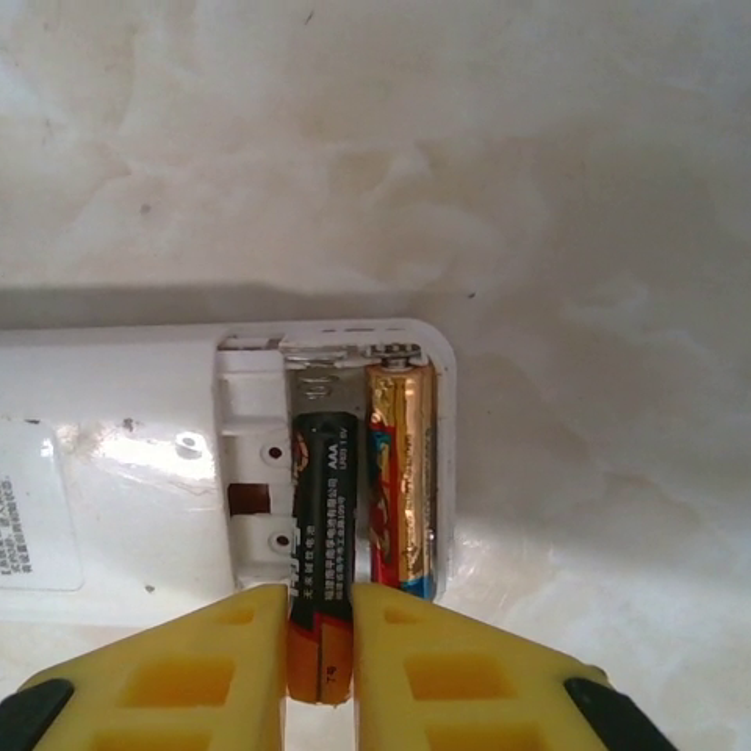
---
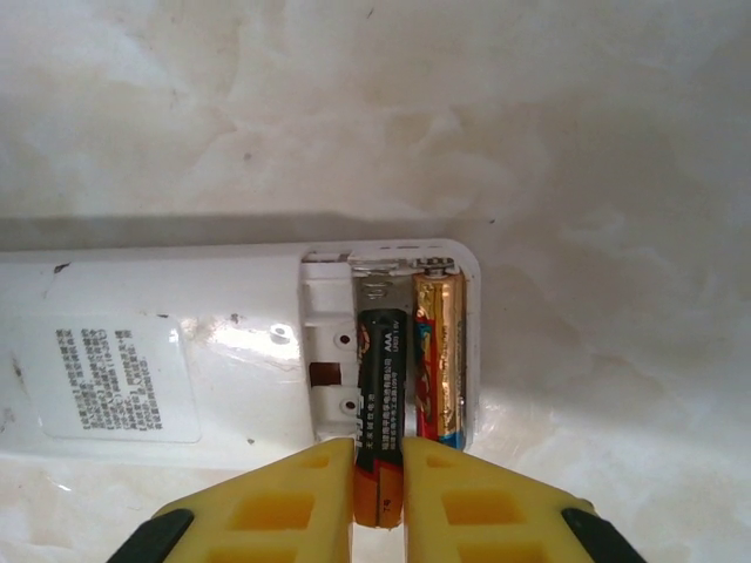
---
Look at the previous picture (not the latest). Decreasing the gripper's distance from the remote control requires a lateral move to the left.
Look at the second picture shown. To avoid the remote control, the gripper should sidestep right.
